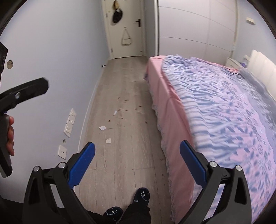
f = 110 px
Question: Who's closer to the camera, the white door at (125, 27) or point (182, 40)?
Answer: point (182, 40)

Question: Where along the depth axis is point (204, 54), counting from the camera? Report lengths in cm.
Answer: around 144 centimeters

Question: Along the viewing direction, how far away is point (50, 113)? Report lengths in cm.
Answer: around 51 centimeters

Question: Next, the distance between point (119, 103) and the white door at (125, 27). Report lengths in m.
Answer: around 1.86 meters

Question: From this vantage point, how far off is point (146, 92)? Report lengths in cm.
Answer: around 135 centimeters

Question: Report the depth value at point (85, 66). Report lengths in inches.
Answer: around 43 inches

